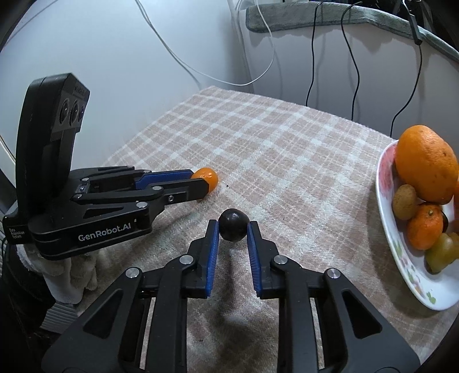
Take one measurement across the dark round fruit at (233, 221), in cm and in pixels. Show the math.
Real size: about 2.5 cm
Endpoints: (229, 241), (236, 208)
Size in the image = sqrt((236 - 229)^2 + (241 - 208)^2) = 34 px
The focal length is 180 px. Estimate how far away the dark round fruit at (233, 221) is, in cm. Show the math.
Distance from the camera = focal length * real size / size in the image = 180 * 2.5 / 34 = 13.2 cm
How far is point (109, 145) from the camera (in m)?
0.291
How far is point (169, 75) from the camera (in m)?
0.319
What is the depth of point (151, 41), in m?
0.247
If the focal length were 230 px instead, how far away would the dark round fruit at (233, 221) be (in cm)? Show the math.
Distance from the camera = focal length * real size / size in the image = 230 * 2.5 / 34 = 16.9 cm
